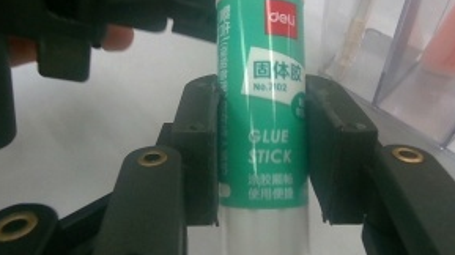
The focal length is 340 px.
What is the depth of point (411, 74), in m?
0.163
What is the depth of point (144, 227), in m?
0.047
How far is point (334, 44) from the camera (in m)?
0.191
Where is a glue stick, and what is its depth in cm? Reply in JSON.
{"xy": [260, 2], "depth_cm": 8.0}
